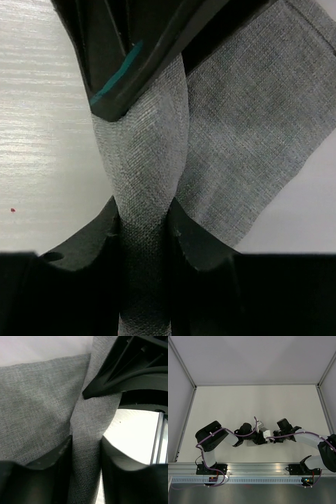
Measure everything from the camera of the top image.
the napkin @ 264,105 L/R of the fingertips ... right
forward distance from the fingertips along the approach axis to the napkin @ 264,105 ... 41mm
